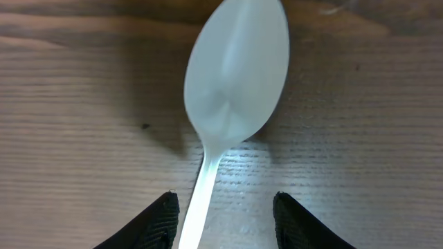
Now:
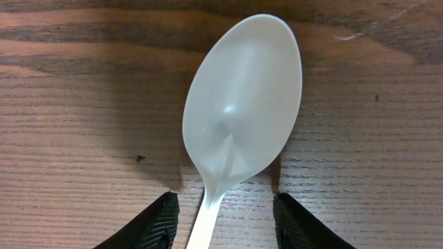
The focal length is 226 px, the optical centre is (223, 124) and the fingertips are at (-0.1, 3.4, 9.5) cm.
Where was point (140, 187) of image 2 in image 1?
[145, 154]
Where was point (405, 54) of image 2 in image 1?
[381, 27]
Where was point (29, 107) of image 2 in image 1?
[45, 78]
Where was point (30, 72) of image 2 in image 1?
[46, 45]
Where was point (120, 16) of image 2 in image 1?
out of view
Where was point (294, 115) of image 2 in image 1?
[283, 82]
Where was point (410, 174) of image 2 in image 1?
[388, 140]
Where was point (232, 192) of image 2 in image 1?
[229, 158]
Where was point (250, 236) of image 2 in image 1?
[246, 201]
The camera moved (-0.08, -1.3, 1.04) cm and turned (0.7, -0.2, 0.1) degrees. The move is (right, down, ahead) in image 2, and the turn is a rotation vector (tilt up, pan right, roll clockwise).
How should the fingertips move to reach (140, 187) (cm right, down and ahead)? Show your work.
Match in image 1: (145, 154)
Lens distortion: small
Without the rotation = (145, 154) rotated by (-0.7, 0.2, -0.1) degrees = (146, 157)
Shift in y = 157 - 187 = -30 px
Pixels from centre = 157 - 124 = 33 px
Depth = (focal length * move down - pixels from centre * move ahead) / shift = (226 * (-1.3) - 33 * 1.04) / (-30) = (-293.8 - 34.32) / (-30) = -328.12 / (-30) = 10.9 cm
Right of the camera = (x - centre x) * depth / focal length = (140 - 223) * 10.9 / 226 = -4.0 cm
Down from the camera = (y - centre y) * depth / focal length = (187 - 124) * 10.9 / 226 = 3.0 cm
Offset = (right, down, depth) - fingertips = (-4.0, 3.0, 10.9) - (-0.1, 3.4, 9.5) = (-3.9, -0.4, 1.4) cm
Between the fingers? maybe
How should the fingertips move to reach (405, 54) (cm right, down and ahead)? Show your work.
Match in image 1: (381, 27)
Lens distortion: small
Without the rotation = (381, 27) rotated by (-0.7, 0.2, -0.1) degrees = (381, 30)
Shift in x = 381 - 405 = -24 px
Pixels from centre = 381 - 223 = 158 px
Depth = (focal length * move right - pixels from centre * move ahead) / shift = (226 * (-0.08) - 158 * 1.04) / (-24) = (-18.08 - 164.32) / (-24) = -182.4 / (-24) = 7.6 cm
Right of the camera = (x - centre x) * depth / focal length = (405 - 223) * 7.6 / 226 = 6.1 cm
Down from the camera = (y - centre y) * depth / focal length = (54 - 124) * 7.6 / 226 = -2.4 cm
Offset = (right, down, depth) - fingertips = (6.1, -2.4, 7.6) - (-0.1, 3.4, 9.5) = (6.2, -5.8, -1.9) cm
Between the fingers? no
